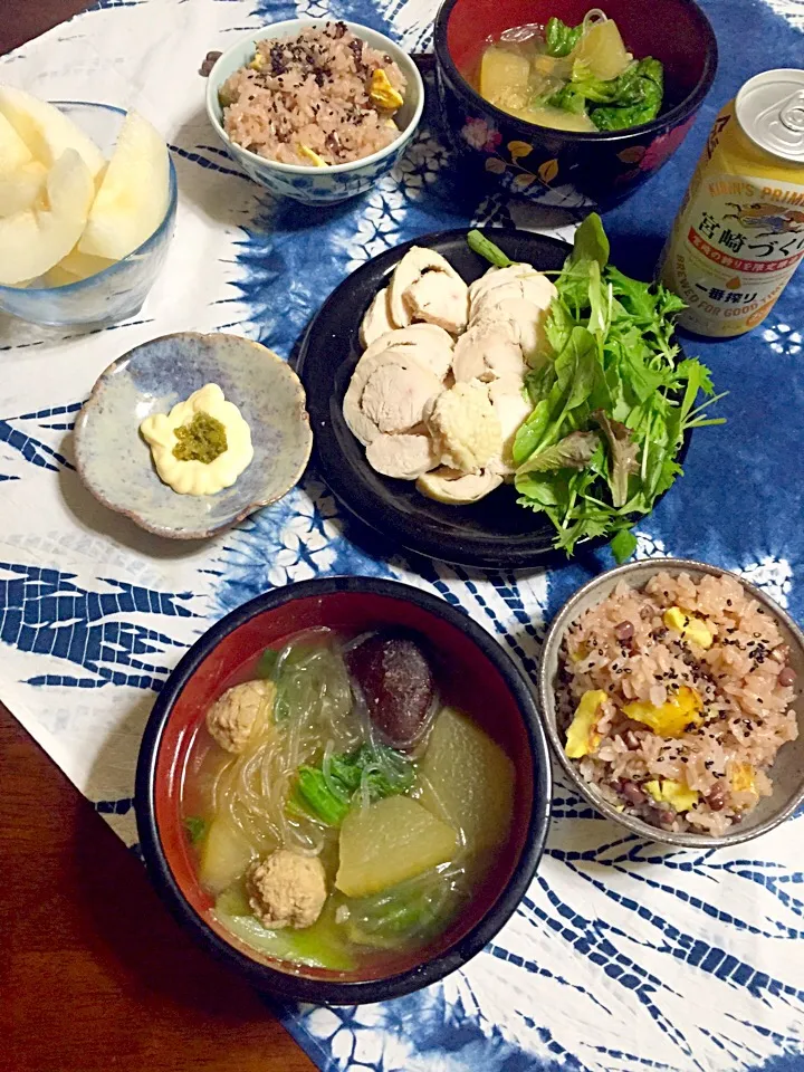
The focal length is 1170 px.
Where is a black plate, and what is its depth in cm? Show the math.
Position in the image: (401, 499)
Edges: (374, 258), (451, 560)
Apparent span = √((451 - 374)² + (560 - 258)²) = 312 px
True span ≈ 15.0 cm
Distance = focal length · true span / apparent span = 1170 · 15.0 / 312 = 56.2 cm
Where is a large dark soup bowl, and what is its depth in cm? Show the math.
Position in the image: (481, 701)
Edges: (146, 865), (525, 685)
Apparent span = √((525 - 146)² + (865 - 685)²) = 420 px
True span ≈ 16.9 cm
Distance = focal length · true span / apparent span = 1170 · 16.9 / 420 = 47.1 cm
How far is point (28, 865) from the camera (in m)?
0.514
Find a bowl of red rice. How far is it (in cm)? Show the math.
Position in the image: (316, 106)
Edges: (207, 104), (421, 111)
Apparent span = √((421 - 207)² + (111 - 104)²) = 214 px
True span ≈ 11.4 cm
Distance = focal length · true span / apparent span = 1170 · 11.4 / 214 = 62.3 cm
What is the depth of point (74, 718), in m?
0.538
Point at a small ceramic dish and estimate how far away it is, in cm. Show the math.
Position in the image: (158, 394)
Edges: (75, 457), (303, 405)
Apparent span = √((303 - 75)² + (457 - 405)²) = 234 px
True span ≈ 11.5 cm
Distance = focal length · true span / apparent span = 1170 · 11.5 / 234 = 57.5 cm
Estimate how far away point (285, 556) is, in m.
0.577
